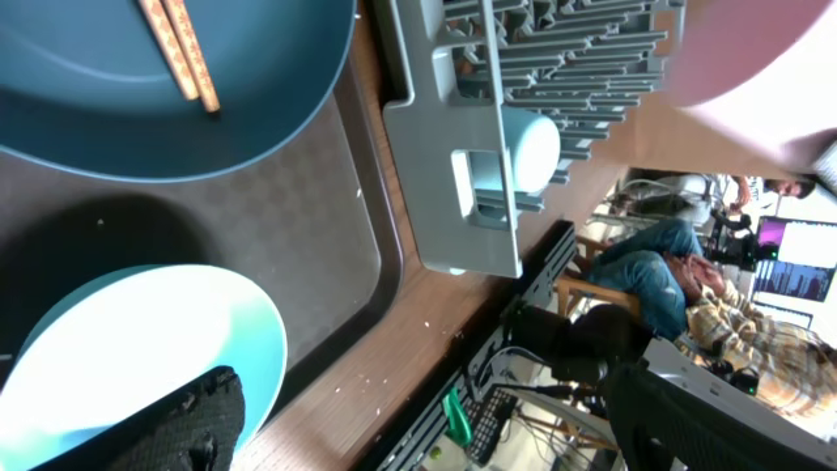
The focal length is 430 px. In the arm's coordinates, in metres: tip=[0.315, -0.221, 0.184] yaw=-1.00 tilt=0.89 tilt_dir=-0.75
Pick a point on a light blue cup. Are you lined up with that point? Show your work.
Light blue cup: at (242, 344)
Spot straight below the gripper: (132, 237)
Offset right in the picture ~ 0.041 m
Offset up in the picture ~ -0.069 m
Picture right, in the arm's axes = (cos(yaw), sin(yaw)) = (cos(-1.00), sin(-1.00)) = (0.540, -0.841)
Picture up, in the arm's axes = (-sin(yaw), cos(yaw)) = (0.841, 0.540)
Move = offset right * picture right + offset up * picture up = 0.041 * (0.540, -0.841) + (-0.069) * (0.841, 0.540) = (-0.036, -0.072) m
Goal = tip + move = (0.315, -0.221) + (-0.036, -0.072) = (0.279, -0.293) m
Distance to move = sqrt((-0.036)**2 + (-0.072)**2) = 0.080 m
Lined up (within 0.02 m)? 0.080 >= 0.02, so no
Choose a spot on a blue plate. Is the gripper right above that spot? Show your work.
Blue plate: at (100, 119)
Spot straight below the gripper: (132, 237)
Offset right in the picture ~ -0.008 m
Offset up in the picture ~ 0.058 m
Picture right, in the arm's axes = (cos(yaw), sin(yaw)) = (cos(-1.00), sin(-1.00)) = (0.540, -0.841)
Picture up, in the arm's axes = (-sin(yaw), cos(yaw)) = (0.841, 0.540)
Move = offset right * picture right + offset up * picture up = -0.008 * (0.540, -0.841) + 0.058 * (0.841, 0.540) = (0.044, 0.038) m
Goal = tip + move = (0.315, -0.221) + (0.044, 0.038) = (0.359, -0.183) m
Distance to move = sqrt(0.044**2 + 0.038**2) = 0.058 m
Lined up (within 0.02 m)? 0.058 >= 0.02, so no
